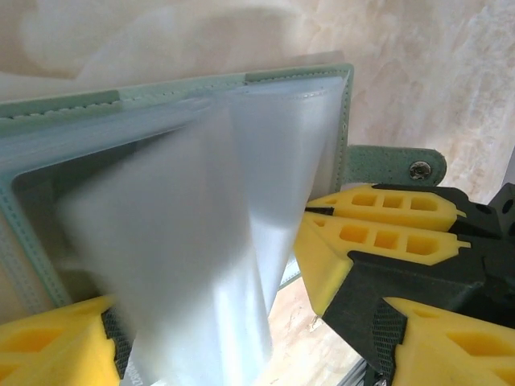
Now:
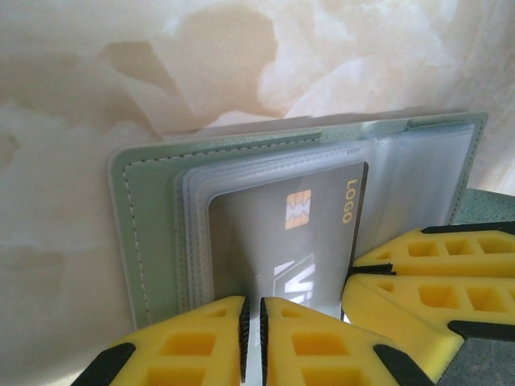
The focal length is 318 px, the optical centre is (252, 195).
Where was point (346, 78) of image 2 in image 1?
[155, 30]
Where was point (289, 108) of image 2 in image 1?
[81, 67]
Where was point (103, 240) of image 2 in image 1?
out of view
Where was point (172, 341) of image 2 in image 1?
on the gripper
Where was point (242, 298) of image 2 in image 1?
on the gripper
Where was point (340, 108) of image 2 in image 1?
[159, 65]
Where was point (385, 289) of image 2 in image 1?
moved
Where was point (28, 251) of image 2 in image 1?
out of view
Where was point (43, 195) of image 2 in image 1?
out of view
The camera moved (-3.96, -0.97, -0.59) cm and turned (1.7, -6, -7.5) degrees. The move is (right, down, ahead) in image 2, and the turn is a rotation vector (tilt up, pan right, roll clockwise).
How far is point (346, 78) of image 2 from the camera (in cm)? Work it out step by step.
In image 1: (155, 30)
Lens distortion: small
With the camera's turn undone = (155, 30) rotated by (-1.7, 6, 7.5) degrees = (212, 37)
Parallax in x = 212 - 346 = -134 px
Pixels from centre = 212 - 252 = -40 px
Depth = (focal length × move right - pixels from centre × move ahead) / parallax = (318 × (-3.96) - (-40) × (-0.59)) / (-134) = (-1259.28 - 23.6) / (-134) = -1282.88 / (-134) = 9.6 cm
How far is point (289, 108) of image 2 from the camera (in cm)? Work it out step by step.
In image 1: (81, 67)
Lens distortion: small
With the camera's turn undone = (81, 67) rotated by (-1.7, 6, 7.5) degrees = (140, 66)
Parallax in x = 140 - 289 = -149 px
Pixels from centre = 140 - 252 = -112 px
Depth = (focal length × move right - pixels from centre × move ahead) / parallax = (318 × (-3.96) - (-112) × (-0.59)) / (-149) = (-1259.28 - 66.08) / (-149) = -1325.36 / (-149) = 8.9 cm
